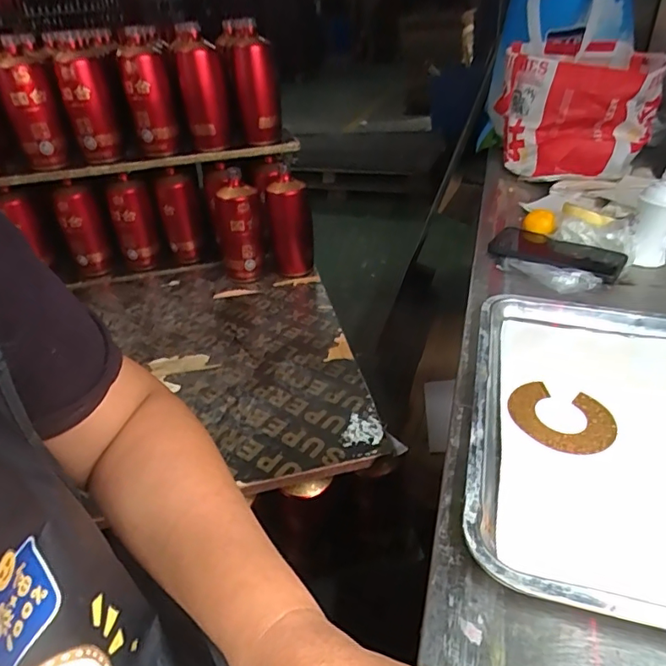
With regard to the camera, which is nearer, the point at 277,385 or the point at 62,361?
the point at 62,361

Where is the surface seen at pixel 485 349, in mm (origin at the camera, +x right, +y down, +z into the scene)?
(144, 16, 475)

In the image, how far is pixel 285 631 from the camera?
0.652 feet

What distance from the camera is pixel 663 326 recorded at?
52.3cm

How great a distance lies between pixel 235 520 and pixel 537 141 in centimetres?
96.2

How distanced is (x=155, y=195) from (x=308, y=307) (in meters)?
0.425

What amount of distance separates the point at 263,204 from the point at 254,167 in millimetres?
107

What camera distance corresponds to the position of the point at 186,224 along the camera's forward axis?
106.5cm

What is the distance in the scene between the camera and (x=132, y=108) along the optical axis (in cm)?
94.3

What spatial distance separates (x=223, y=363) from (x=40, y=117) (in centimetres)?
57.5

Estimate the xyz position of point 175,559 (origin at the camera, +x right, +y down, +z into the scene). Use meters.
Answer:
(-0.079, 0.114, 0.254)

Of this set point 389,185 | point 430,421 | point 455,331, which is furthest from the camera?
point 389,185

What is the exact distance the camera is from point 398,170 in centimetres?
279.8

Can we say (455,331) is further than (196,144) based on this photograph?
Yes

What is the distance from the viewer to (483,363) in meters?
0.456

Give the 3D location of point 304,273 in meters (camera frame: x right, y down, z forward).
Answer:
(-0.056, -0.118, 0.997)

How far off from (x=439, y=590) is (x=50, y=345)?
259 mm

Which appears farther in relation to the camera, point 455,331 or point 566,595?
point 455,331

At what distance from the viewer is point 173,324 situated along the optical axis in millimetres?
873

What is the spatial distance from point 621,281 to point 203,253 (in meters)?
0.807

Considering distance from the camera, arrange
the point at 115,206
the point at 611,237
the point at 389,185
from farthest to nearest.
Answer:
the point at 389,185
the point at 115,206
the point at 611,237

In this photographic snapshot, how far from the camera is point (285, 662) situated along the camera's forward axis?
18.5cm

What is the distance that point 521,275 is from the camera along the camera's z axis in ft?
2.126
